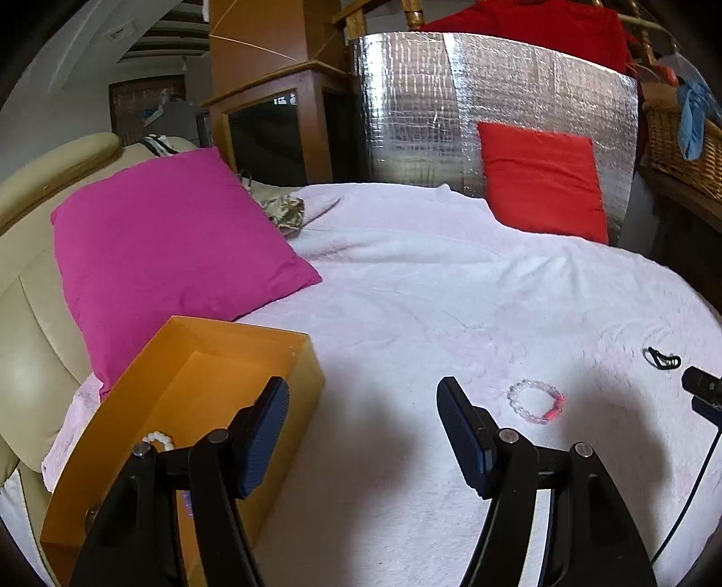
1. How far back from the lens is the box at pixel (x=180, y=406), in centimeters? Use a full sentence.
Looking through the camera, the box at pixel (x=180, y=406) is about 24.4 cm away.
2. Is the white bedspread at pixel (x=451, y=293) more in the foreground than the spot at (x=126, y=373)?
no
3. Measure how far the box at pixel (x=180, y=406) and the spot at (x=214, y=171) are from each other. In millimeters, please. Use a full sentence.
The distance from the box at pixel (x=180, y=406) to the spot at (x=214, y=171) is 384 mm.
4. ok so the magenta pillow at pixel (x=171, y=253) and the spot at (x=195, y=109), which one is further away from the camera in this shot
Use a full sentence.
Between the magenta pillow at pixel (x=171, y=253) and the spot at (x=195, y=109), the object deeper in the scene is the spot at (x=195, y=109).
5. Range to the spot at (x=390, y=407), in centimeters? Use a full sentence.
The spot at (x=390, y=407) sits 23.4 cm from the camera.
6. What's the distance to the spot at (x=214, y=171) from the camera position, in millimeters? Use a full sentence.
The spot at (x=214, y=171) lies at roughly 395 mm from the camera.
